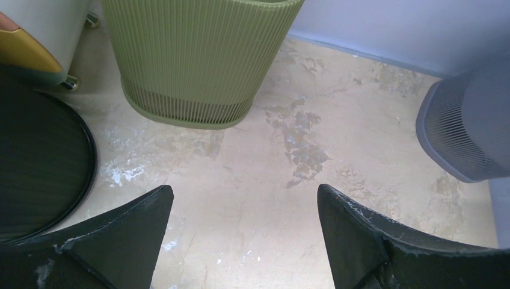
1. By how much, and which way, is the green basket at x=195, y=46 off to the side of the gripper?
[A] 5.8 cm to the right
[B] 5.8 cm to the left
[B] 5.8 cm to the left
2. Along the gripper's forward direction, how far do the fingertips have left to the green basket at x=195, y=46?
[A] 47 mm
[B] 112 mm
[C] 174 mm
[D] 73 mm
[C] 174 mm
